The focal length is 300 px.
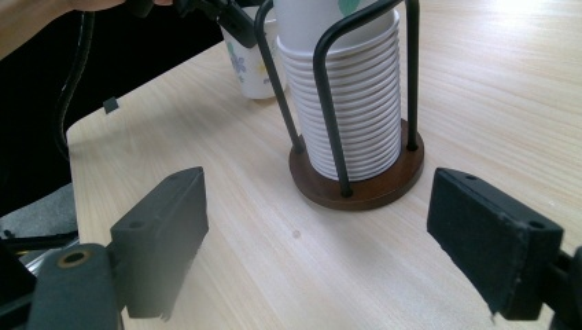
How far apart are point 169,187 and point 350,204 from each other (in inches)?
5.75

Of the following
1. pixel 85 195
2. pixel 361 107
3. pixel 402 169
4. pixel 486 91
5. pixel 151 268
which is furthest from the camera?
pixel 85 195

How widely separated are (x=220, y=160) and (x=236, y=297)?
142mm

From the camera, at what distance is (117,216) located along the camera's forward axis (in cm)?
27.9

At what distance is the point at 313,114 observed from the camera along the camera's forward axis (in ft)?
0.620

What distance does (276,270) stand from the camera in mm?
200

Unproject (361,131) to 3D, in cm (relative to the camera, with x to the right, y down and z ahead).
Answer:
(4.5, -2.1, 18.8)

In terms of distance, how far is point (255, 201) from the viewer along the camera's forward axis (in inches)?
9.70

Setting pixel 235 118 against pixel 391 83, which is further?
pixel 235 118

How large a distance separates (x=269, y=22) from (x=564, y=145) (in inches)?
9.84

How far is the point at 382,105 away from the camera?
0.596 ft

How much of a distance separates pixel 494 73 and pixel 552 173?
0.408ft

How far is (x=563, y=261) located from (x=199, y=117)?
35.4 cm

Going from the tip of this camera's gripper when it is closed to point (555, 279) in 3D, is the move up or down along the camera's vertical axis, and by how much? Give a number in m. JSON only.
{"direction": "down", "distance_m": 0.017}

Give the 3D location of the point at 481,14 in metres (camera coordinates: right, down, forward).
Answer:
(0.230, -0.181, 0.357)

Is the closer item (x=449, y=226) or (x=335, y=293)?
(x=449, y=226)

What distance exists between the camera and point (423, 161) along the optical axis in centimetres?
21.9

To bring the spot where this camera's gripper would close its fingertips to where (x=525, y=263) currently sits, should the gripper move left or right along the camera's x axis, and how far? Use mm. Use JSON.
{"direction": "right", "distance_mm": 41}

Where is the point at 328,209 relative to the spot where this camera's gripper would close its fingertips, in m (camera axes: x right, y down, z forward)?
(0.020, 0.027, 0.109)

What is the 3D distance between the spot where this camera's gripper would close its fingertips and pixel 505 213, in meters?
0.061

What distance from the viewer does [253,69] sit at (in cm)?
31.1

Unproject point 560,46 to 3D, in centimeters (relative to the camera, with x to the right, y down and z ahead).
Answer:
(25.4, -11.1, 27.9)

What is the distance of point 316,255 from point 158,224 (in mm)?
147

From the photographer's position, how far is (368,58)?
15.9 centimetres

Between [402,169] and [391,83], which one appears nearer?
[391,83]

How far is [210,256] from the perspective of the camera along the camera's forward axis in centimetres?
22.1

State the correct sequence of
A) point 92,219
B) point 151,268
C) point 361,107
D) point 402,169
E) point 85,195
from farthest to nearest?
1. point 85,195
2. point 92,219
3. point 402,169
4. point 361,107
5. point 151,268
